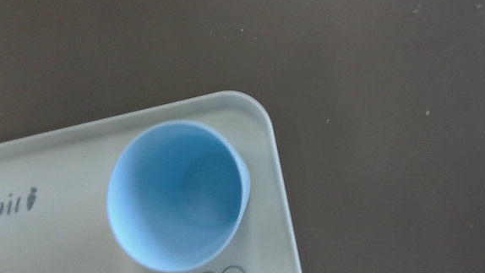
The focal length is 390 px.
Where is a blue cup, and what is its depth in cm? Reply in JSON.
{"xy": [179, 183], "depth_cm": 28.2}
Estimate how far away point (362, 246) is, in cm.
27.0
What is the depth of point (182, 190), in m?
0.282
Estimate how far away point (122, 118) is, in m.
0.300
